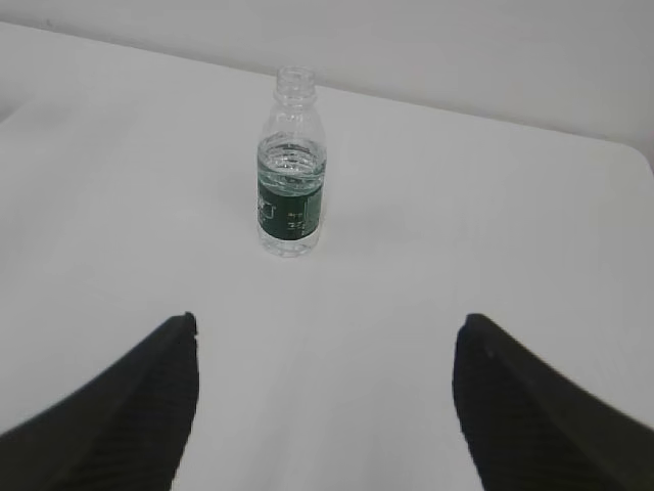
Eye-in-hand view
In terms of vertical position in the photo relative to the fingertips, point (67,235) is further up.
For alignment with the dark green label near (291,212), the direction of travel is left.
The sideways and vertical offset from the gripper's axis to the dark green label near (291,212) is 0.023 m left and 0.094 m down.
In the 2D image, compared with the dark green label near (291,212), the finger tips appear lower.
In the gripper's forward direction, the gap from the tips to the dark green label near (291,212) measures 0.300 m.
